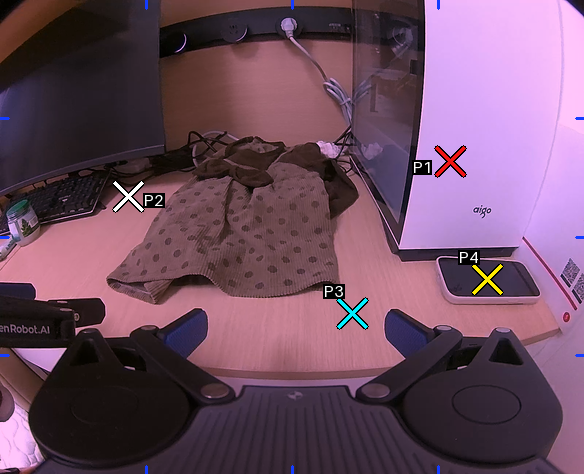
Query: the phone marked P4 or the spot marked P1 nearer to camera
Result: the spot marked P1
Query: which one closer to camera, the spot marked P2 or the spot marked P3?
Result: the spot marked P3
